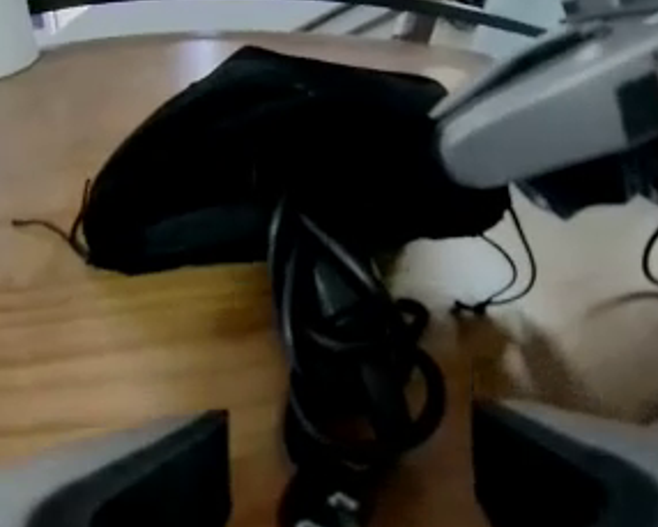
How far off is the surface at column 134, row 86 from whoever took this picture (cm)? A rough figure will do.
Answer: Around 31 cm.
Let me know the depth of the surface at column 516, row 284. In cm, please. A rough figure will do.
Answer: Approximately 21 cm.
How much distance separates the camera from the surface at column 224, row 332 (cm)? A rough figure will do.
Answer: About 17 cm.
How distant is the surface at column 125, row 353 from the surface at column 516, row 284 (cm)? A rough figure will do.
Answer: They're about 23 cm apart.
